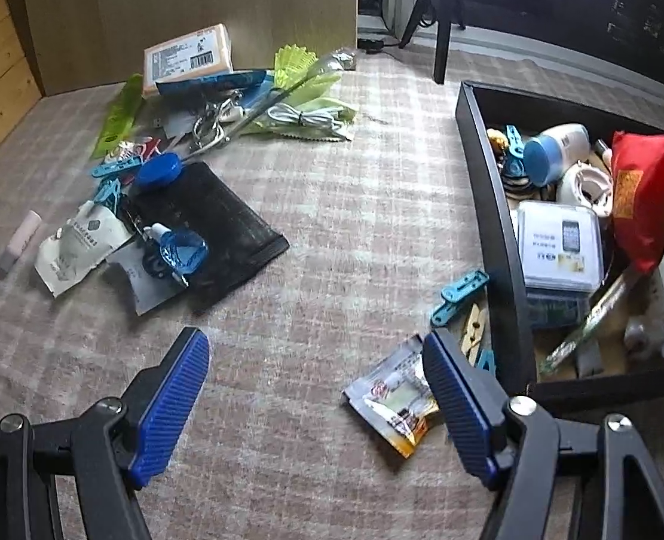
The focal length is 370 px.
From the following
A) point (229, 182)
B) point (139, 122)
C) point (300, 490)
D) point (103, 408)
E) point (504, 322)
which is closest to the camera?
point (103, 408)

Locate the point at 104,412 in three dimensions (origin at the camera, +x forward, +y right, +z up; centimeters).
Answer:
(7.0, -5.2, -3.5)

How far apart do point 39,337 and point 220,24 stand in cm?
42.3

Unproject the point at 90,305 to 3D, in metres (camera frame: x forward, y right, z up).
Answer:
(0.264, -0.203, -0.035)

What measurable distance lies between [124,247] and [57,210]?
13.6cm

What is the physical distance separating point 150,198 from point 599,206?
40.5cm

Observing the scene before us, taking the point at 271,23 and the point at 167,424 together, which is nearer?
the point at 167,424

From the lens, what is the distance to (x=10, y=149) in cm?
40.1

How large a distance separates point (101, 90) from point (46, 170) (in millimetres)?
190

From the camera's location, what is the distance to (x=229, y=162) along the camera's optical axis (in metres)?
0.349

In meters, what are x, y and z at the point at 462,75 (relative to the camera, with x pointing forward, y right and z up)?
(0.440, 0.186, 0.266)

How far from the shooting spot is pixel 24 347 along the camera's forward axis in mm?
238

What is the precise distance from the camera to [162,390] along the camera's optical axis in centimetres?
8.0

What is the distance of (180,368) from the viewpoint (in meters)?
0.091

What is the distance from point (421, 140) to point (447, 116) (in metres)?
0.063

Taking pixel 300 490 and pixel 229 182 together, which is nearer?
pixel 300 490

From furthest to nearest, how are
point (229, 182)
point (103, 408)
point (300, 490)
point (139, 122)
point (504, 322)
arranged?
1. point (139, 122)
2. point (229, 182)
3. point (504, 322)
4. point (300, 490)
5. point (103, 408)

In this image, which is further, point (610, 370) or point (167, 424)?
point (610, 370)

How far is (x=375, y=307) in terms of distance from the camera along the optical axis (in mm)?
267

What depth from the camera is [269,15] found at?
389 mm

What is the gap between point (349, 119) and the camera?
1.229ft

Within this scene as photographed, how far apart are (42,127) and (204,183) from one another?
385 millimetres

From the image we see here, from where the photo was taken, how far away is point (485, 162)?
281 millimetres
